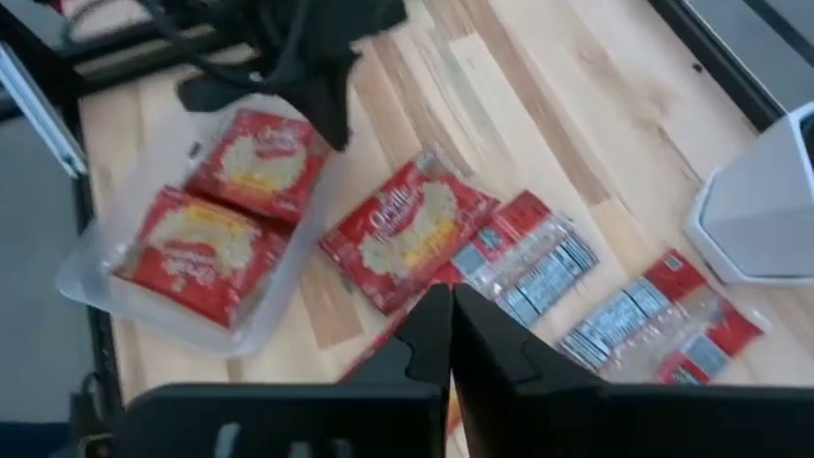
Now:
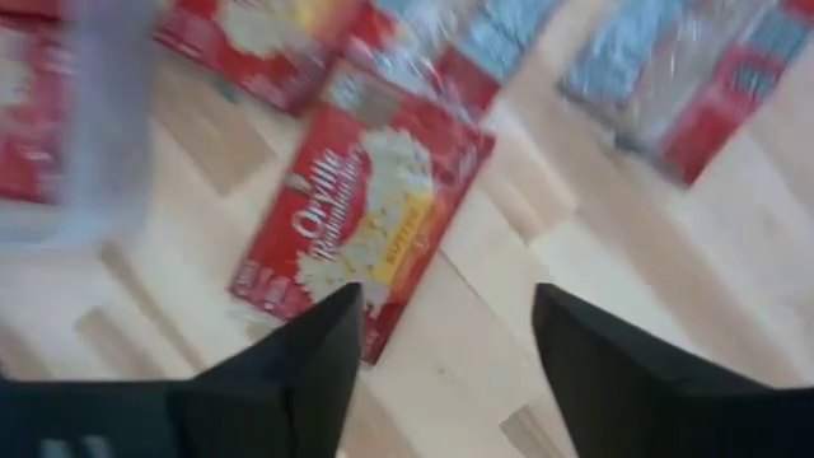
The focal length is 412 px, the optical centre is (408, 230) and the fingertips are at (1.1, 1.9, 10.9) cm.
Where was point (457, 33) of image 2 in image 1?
[499, 295]
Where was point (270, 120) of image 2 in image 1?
[368, 311]
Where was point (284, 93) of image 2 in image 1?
[383, 299]
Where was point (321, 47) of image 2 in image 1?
[414, 280]
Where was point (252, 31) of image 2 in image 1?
[376, 258]
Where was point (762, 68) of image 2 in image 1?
[694, 373]
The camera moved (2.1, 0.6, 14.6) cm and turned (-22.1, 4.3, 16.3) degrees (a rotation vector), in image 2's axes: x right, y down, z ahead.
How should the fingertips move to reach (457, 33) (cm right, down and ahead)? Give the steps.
Same point in image 1: (499, 295)
Lens distortion: small
Without the rotation = (499, 295) rotated by (22.1, -4.3, -16.3) degrees = (461, 112)
Parallax in y = 112 - 33 = 79 px
Pixels from centre = 112 - 230 = -118 px
Depth = (focal length * move down - pixels from centre * move ahead) / parallax = (412 * 0.6 - (-118) * 14.6) / 79 = (247.2 - (-1722.8)) / 79 = 1970 / 79 = 24.9 cm
Right of the camera = (x - centre x) * depth / focal length = (457 - 408) * 24.9 / 412 = 3.0 cm
Down from the camera = (y - centre y) * depth / focal length = (33 - 230) * 24.9 / 412 = -11.9 cm
Offset = (right, down, depth) - fingertips = (3.0, -11.9, 24.9) - (1.1, 1.9, 10.9) = (1.9, -13.8, 14.0) cm
Between the fingers? no
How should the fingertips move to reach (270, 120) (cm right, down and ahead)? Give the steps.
Same point in image 1: (368, 311)
Lens distortion: small
Without the rotation = (368, 311) rotated by (22.1, -4.3, -16.3) degrees = (339, 165)
Parallax in x = 339 - 270 = 69 px
Pixels from centre = 339 - 408 = -69 px
Depth = (focal length * move right - pixels from centre * move ahead) / parallax = (412 * 2.1 - (-69) * 14.6) / 69 = (865.2 - (-1007.4)) / 69 = 1872.6 / 69 = 27.1 cm
Right of the camera = (x - centre x) * depth / focal length = (270 - 408) * 27.1 / 412 = -9.1 cm
Down from the camera = (y - centre y) * depth / focal length = (120 - 230) * 27.1 / 412 = -7.2 cm
Offset = (right, down, depth) - fingertips = (-9.1, -7.2, 27.1) - (1.1, 1.9, 10.9) = (-10.2, -9.1, 16.2) cm
Between the fingers? no
